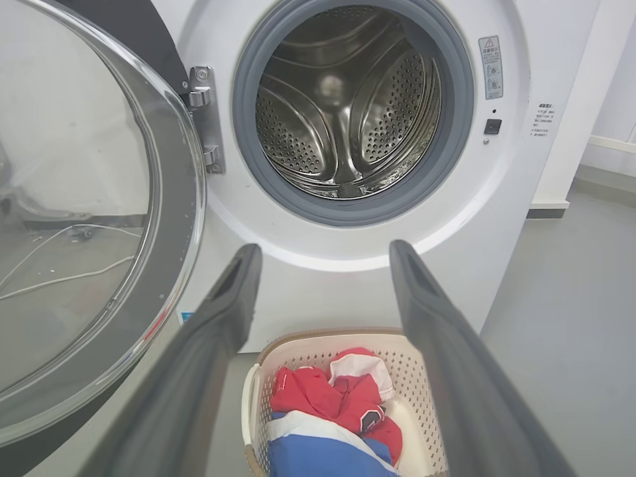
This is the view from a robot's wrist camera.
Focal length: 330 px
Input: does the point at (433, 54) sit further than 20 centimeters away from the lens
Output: yep
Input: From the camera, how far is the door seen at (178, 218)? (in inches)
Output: 13.4 inches
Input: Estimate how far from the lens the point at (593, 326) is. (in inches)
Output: 29.8 inches
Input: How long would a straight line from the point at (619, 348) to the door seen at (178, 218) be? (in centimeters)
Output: 96.6 centimeters
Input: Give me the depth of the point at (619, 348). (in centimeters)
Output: 69.7 centimeters
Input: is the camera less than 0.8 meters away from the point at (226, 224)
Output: yep
